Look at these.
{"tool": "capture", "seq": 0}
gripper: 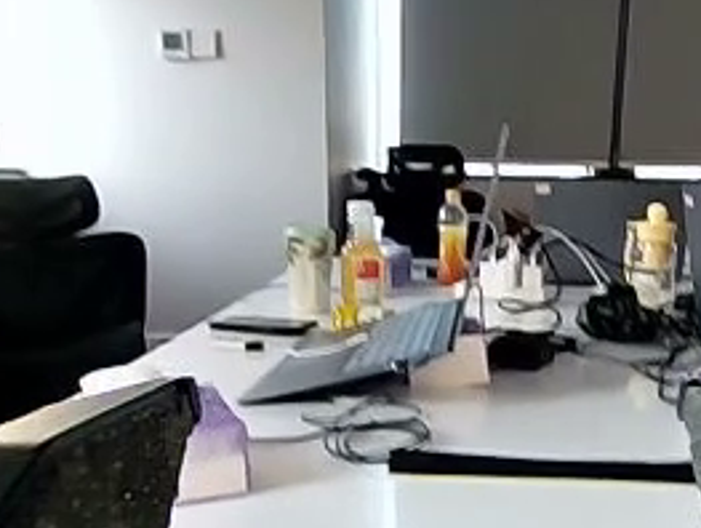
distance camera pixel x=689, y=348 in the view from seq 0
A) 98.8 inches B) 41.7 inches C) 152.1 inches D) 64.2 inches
B) 41.7 inches
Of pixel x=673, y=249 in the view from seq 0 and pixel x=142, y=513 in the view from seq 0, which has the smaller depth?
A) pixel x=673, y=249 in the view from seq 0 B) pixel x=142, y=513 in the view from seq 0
B) pixel x=142, y=513 in the view from seq 0
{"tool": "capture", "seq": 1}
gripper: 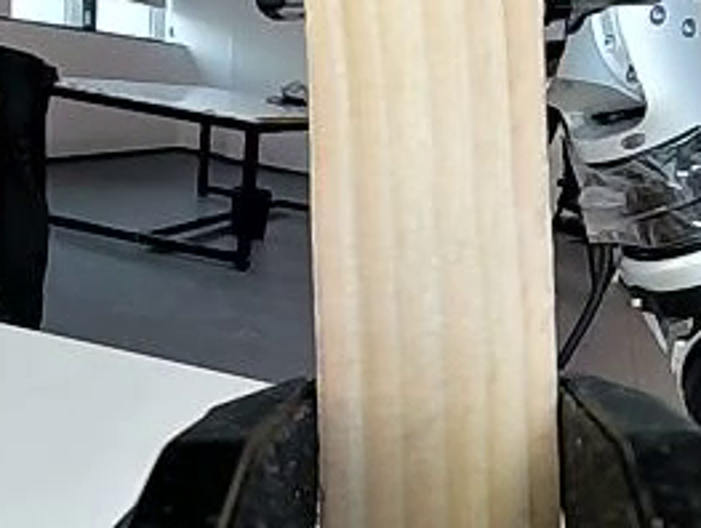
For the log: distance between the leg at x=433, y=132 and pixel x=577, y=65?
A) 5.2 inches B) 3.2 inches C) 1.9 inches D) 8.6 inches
D) 8.6 inches
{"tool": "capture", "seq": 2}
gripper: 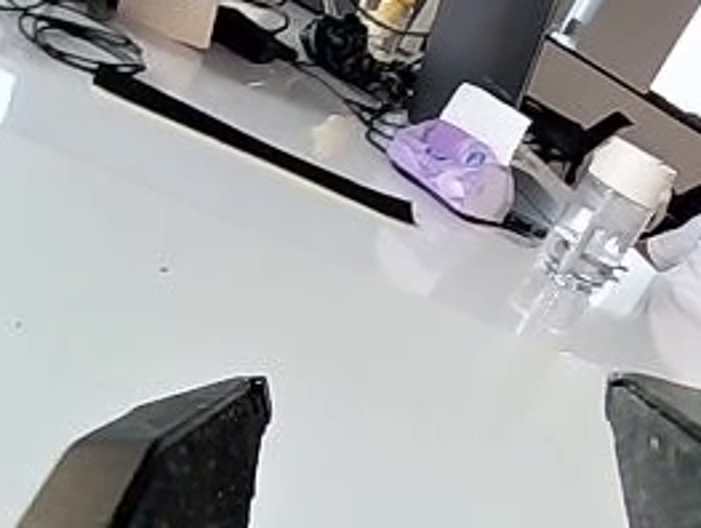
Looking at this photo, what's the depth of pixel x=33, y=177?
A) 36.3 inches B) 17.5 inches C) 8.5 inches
B) 17.5 inches
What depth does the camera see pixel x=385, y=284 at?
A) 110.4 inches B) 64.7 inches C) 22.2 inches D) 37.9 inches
C) 22.2 inches
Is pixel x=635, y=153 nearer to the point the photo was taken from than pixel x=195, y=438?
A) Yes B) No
B) No
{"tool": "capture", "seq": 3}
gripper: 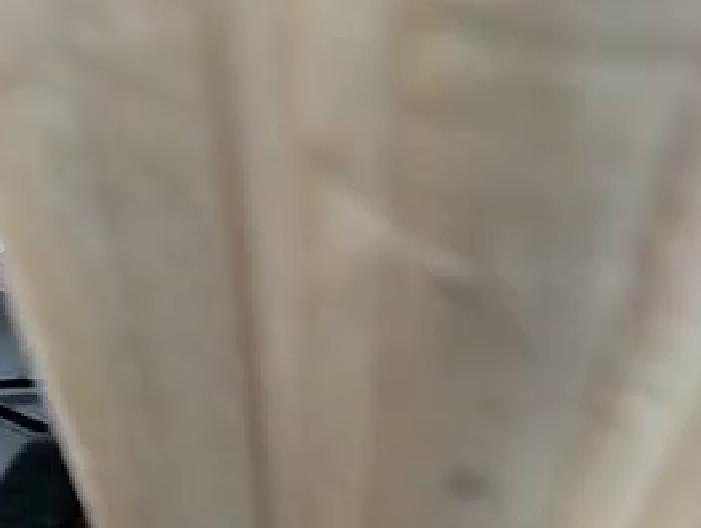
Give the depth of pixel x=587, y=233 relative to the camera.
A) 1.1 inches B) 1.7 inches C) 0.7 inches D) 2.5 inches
B) 1.7 inches
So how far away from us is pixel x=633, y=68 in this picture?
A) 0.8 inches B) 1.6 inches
B) 1.6 inches
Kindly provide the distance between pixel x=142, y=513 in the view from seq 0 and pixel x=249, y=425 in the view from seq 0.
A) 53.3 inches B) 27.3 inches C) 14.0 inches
B) 27.3 inches
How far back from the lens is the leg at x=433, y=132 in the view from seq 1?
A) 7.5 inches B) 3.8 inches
B) 3.8 inches
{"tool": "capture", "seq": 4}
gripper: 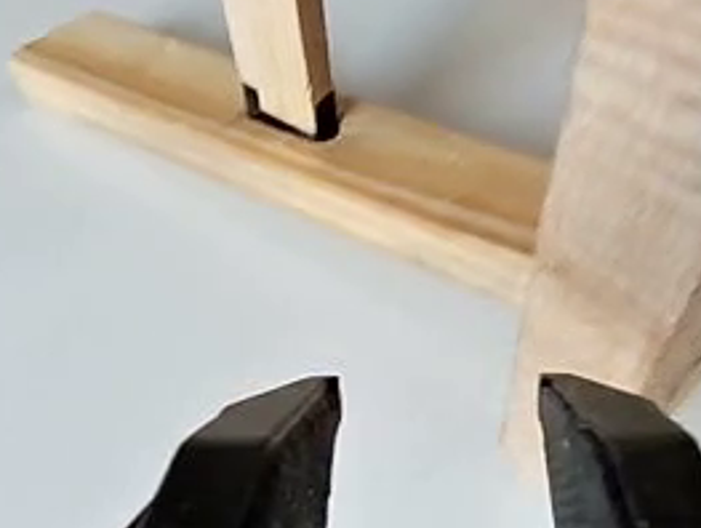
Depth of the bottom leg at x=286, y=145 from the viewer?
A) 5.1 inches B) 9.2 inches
B) 9.2 inches
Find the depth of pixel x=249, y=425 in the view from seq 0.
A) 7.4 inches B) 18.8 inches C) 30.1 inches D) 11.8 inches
C) 30.1 inches
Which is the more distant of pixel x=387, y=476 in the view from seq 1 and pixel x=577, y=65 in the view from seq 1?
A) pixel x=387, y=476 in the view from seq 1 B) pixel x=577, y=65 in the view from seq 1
B) pixel x=577, y=65 in the view from seq 1
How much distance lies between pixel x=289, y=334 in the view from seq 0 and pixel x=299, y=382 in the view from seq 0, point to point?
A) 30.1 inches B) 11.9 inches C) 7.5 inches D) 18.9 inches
B) 11.9 inches
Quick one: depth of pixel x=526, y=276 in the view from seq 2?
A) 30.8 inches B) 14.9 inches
A) 30.8 inches
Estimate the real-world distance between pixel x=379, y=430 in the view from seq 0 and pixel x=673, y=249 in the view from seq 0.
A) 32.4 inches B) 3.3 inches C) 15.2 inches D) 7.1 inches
A) 32.4 inches
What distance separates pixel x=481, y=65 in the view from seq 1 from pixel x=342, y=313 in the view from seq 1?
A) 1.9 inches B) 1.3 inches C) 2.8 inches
B) 1.3 inches
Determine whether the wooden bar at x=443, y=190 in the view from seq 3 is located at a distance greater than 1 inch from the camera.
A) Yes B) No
A) Yes
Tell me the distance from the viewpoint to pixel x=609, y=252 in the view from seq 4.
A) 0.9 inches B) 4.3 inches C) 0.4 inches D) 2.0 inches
B) 4.3 inches
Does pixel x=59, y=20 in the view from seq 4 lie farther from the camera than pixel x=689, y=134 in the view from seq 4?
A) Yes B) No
A) Yes
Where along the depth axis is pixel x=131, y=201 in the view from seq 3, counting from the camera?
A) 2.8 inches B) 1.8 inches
B) 1.8 inches
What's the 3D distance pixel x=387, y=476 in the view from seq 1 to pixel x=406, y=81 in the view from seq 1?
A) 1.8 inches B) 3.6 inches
A) 1.8 inches
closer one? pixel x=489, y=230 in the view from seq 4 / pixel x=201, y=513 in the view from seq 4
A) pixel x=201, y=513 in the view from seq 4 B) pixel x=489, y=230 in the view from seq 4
A) pixel x=201, y=513 in the view from seq 4
